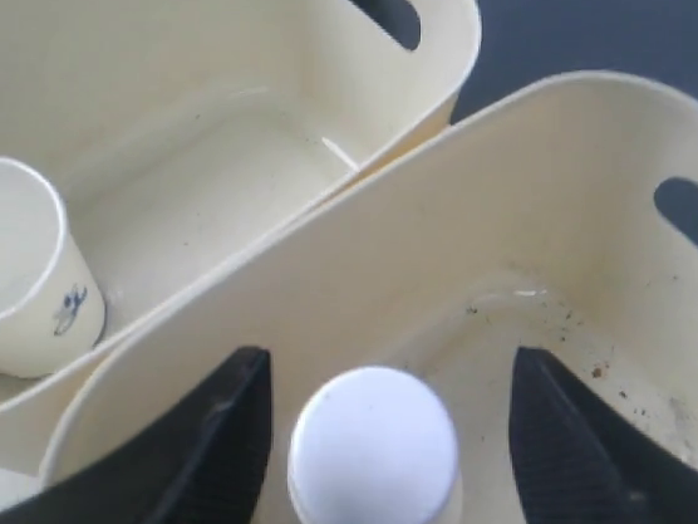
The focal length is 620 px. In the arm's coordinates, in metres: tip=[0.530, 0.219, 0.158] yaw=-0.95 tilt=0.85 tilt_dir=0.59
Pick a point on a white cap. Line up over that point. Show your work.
White cap: pixel (372, 454)
Where the gripper would land: (387, 422)
Error right in the picture ≈ -0.003 m
Error up in the picture ≈ -0.008 m
Picture right, in the arm's axes = (cos(yaw), sin(yaw)) = (cos(-0.95), sin(-0.95)) = (0.582, -0.813)
Picture up, in the arm's axes = (-sin(yaw), cos(yaw)) = (0.813, 0.582)
Move = error right * picture right + error up * picture up = -0.003 * (0.582, -0.813) + (-0.008) * (0.813, 0.582) = (-0.008, -0.002) m
New position = tip + move = (0.530, 0.219) + (-0.008, -0.002) = (0.522, 0.217) m
Length of the move = sqrt((-0.008)^2 + (-0.002)^2) = 0.008 m
Lined up before the move (within 0.02 m)? 0.008 < 0.02, so yes
